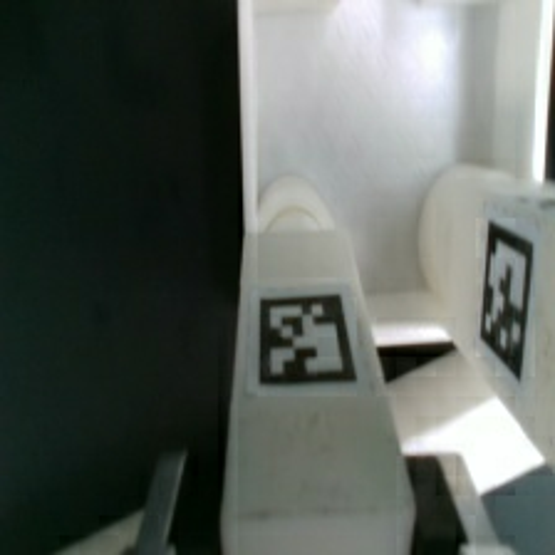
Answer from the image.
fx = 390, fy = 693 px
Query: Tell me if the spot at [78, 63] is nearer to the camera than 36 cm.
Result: yes
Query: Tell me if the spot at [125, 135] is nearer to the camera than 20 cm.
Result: yes
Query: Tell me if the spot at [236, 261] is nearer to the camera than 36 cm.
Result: yes
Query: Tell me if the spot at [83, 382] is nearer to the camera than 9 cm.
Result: no
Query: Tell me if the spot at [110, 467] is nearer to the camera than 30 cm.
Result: yes
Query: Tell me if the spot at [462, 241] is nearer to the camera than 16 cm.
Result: yes
